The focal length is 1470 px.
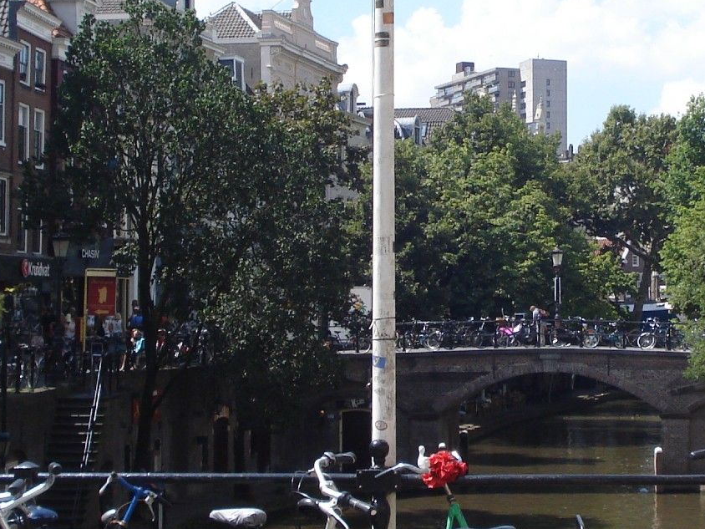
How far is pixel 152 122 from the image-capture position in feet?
132

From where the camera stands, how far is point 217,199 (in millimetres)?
40220

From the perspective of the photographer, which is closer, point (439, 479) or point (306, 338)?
point (439, 479)

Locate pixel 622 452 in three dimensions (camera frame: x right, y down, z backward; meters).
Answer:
(11.41, 7.96, -61.80)

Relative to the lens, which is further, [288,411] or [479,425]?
[479,425]

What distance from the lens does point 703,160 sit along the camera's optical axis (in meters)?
70.6

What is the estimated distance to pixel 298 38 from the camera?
261 ft

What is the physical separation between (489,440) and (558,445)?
358cm

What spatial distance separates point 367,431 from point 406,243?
30.6ft

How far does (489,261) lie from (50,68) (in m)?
21.8

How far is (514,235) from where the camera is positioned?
66158 mm

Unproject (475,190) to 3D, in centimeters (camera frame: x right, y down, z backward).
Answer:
(580, -350, -6897)

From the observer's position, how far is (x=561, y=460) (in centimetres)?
5906

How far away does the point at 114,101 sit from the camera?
131 ft

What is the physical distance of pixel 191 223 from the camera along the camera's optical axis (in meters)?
40.4

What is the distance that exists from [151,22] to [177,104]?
279 centimetres

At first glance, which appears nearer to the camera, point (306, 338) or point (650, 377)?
point (306, 338)

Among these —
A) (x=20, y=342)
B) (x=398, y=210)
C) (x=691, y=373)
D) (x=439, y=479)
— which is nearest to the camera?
(x=439, y=479)

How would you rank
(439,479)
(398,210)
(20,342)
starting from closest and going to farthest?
(439,479), (20,342), (398,210)

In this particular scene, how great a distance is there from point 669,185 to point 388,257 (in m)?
59.3

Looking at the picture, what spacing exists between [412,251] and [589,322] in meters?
10.7

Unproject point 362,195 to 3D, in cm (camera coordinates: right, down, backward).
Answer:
(41, -257, -5527)

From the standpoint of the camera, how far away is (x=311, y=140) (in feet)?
148
